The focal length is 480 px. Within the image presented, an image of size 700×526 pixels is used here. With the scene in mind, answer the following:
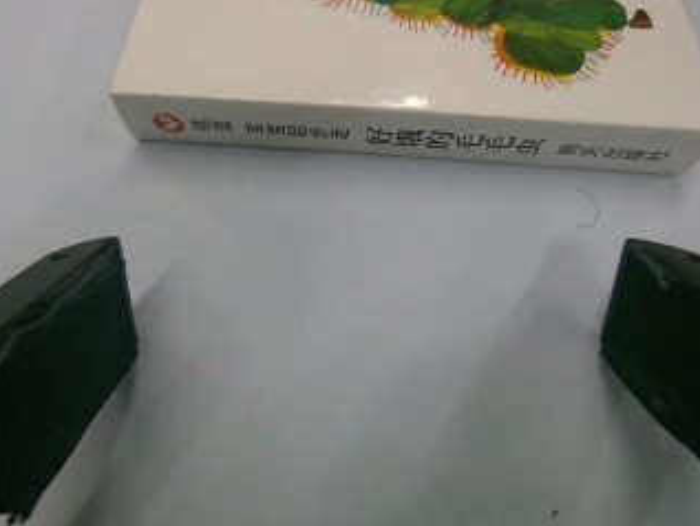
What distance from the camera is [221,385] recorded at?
0.092 m

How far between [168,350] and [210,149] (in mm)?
49

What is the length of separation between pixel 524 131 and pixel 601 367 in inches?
2.01

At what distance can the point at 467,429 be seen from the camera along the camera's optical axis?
0.295 ft

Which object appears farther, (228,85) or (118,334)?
(228,85)

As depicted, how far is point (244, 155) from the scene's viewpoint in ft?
0.372

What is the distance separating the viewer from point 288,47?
0.105m

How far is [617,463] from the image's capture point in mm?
89

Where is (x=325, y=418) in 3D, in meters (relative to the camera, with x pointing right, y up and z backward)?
(-0.005, -0.029, -0.090)

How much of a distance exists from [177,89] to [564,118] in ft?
0.266

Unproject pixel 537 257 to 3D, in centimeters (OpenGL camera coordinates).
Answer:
(4.1, 0.1, -10.5)

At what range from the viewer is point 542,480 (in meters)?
0.087

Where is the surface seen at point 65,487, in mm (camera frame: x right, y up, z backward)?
(-51, -40, -84)

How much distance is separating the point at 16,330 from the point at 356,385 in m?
0.057

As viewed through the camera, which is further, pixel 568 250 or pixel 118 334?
pixel 568 250

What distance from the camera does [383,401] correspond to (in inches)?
3.61

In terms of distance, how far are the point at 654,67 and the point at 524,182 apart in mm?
37

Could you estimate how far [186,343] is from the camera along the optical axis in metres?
0.095

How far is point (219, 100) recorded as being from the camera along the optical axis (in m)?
0.100

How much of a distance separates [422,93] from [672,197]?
6.4 centimetres
